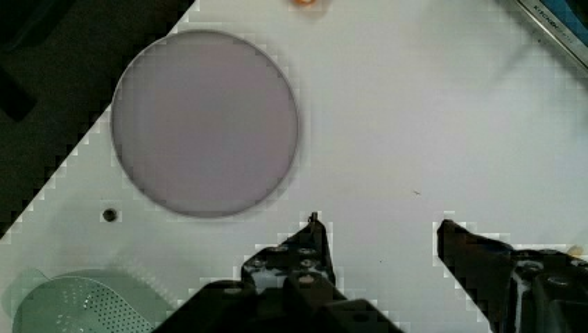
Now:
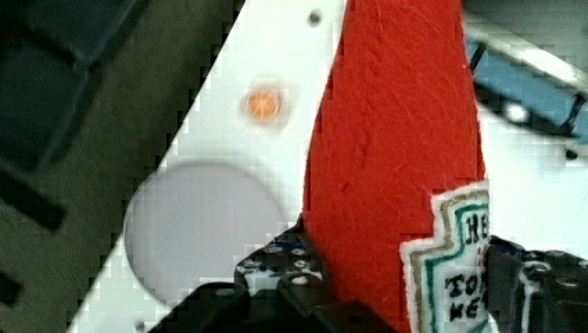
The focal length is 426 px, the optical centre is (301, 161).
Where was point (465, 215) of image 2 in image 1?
out of view
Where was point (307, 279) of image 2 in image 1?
on the gripper
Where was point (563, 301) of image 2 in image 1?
on the gripper
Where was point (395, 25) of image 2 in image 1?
out of view
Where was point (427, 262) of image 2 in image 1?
out of view
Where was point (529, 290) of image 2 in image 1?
on the gripper
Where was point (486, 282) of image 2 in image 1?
on the gripper
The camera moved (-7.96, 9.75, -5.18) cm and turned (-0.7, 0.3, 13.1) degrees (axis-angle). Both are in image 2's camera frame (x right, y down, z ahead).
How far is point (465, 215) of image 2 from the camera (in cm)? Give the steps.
Match in image 1: out of view, so can't triangulate
Estimated depth: about 12.9 cm
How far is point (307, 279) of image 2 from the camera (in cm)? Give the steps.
Match in image 1: it moves with the camera, so can't triangulate
Estimated depth: about 11.0 cm
